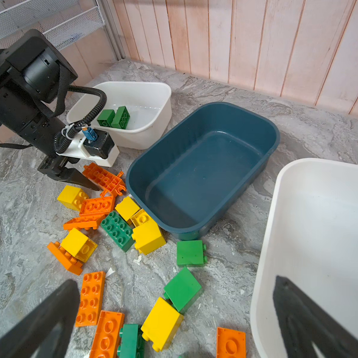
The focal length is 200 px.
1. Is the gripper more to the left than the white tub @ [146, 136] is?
No
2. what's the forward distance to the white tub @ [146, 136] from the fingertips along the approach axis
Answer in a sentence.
The fingertips would draw even with the white tub @ [146, 136] after a forward move of 13.4 in.
